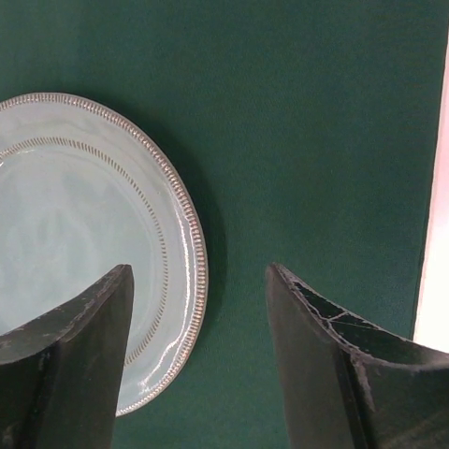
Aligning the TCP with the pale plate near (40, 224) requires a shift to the left.
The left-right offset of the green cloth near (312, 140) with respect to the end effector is 6.4 cm right.
